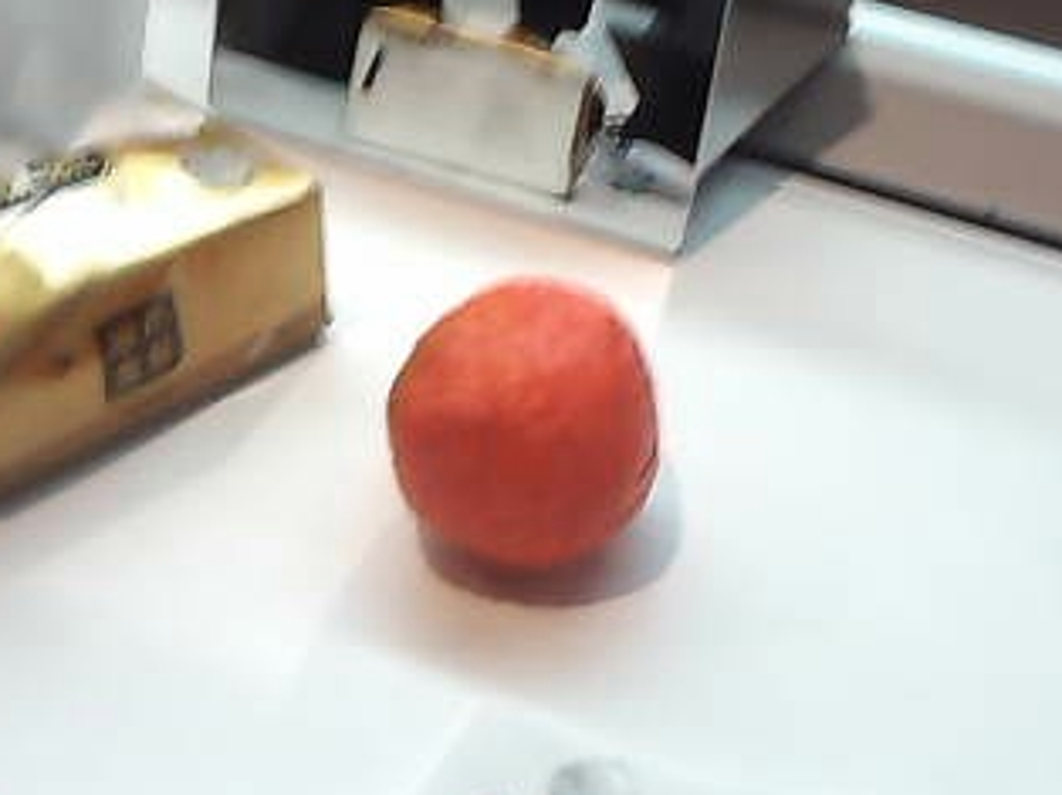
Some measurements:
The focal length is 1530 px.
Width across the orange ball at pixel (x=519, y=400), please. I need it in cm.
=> 6.6 cm
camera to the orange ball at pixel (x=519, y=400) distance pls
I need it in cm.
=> 37.2 cm
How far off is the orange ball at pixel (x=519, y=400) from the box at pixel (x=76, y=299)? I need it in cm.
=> 12.4 cm
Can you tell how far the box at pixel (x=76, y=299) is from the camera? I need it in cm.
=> 40.2 cm
